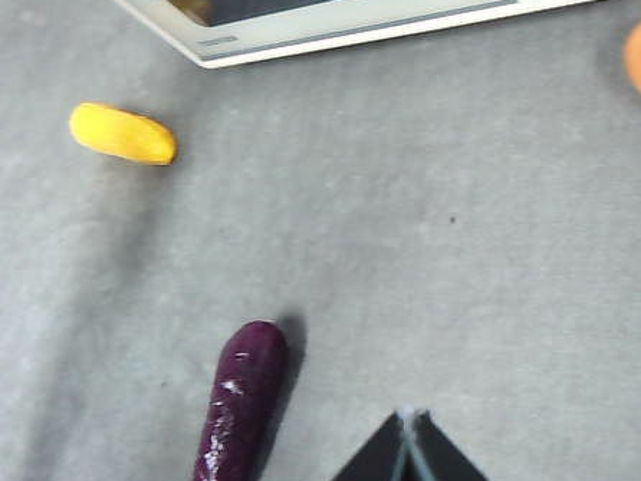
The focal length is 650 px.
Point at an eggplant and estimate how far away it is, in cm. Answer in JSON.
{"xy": [253, 355], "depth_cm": 44.7}
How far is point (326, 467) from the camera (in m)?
0.437
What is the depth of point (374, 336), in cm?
44.7
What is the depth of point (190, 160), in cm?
58.5
